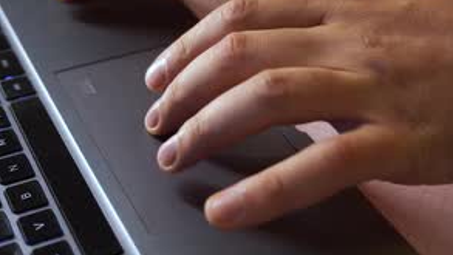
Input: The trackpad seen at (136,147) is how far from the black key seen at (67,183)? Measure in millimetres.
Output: Looks like 39 mm.
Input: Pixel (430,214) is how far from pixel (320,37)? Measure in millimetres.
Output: Looks like 98 mm.
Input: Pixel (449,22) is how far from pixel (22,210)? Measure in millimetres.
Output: Looks like 222 mm.
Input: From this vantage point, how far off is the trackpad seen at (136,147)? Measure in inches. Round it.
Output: 17 in from the camera.
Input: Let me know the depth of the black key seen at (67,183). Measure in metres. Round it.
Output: 0.40 m or so.
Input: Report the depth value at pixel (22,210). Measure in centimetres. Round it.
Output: Roughly 39 cm from the viewpoint.
